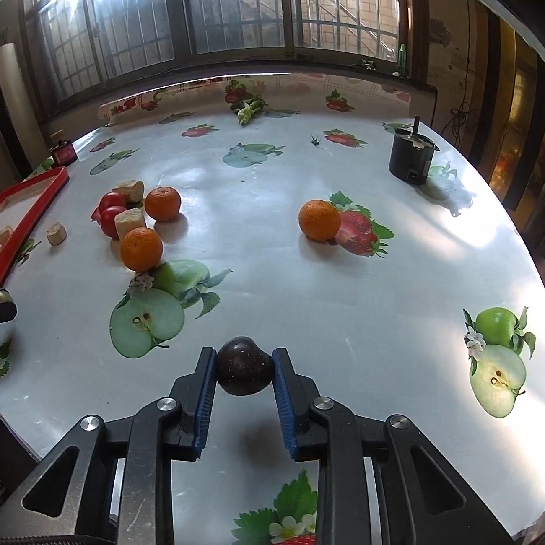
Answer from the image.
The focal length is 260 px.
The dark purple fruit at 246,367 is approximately 1.0 in in width.
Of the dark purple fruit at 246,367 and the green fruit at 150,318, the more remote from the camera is the green fruit.
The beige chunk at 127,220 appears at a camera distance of 8.0 in.
